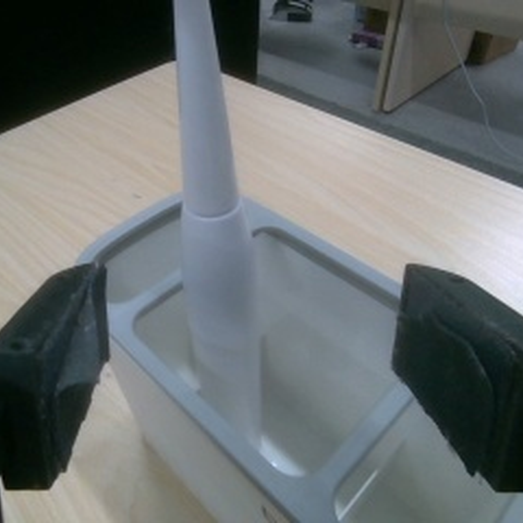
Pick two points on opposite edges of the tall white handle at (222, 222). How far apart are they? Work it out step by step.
Physical span ≈ 1.7 cm
Opposite edges: (182, 225), (246, 221)
Span in pixels = √((246 − 182)² + (225 − 221)²) = 64 px
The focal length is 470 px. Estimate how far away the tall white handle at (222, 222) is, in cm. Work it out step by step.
Depth = focal length × physical span / span in pixels = 470 × 1.7 / 64 = 12.5 cm
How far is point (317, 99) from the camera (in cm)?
193.5
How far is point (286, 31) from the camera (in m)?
2.442
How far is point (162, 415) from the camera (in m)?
0.157
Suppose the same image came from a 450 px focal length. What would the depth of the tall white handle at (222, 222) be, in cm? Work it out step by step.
Depth = focal length × physical span / span in pixels = 450 × 1.7 / 64 = 12.0 cm
